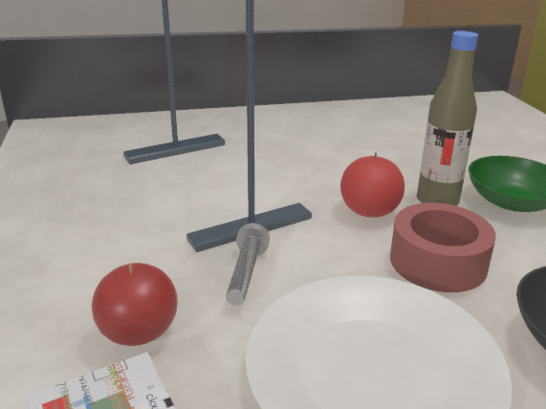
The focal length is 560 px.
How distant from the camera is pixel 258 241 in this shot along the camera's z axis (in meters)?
0.64

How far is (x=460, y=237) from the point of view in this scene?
2.163 ft

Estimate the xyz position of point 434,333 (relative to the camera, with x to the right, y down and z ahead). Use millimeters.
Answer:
(155, 123, 535)

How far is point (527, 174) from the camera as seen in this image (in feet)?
2.64

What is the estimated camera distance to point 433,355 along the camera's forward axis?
0.52m

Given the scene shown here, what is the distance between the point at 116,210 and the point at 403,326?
0.40 metres

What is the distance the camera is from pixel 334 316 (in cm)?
55.7

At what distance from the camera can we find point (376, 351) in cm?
52.0

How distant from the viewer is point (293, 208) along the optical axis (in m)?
0.73

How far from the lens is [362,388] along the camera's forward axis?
1.583 feet

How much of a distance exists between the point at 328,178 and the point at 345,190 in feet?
0.41

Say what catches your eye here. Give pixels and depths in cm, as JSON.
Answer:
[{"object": "bolt", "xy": [251, 246], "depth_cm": 62.7}, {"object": "bottle", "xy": [449, 126], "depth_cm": 69.7}]

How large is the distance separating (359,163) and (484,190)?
0.18 meters

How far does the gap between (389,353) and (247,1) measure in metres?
0.37

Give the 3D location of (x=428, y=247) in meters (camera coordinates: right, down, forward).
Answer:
(0.166, 0.046, 0.589)
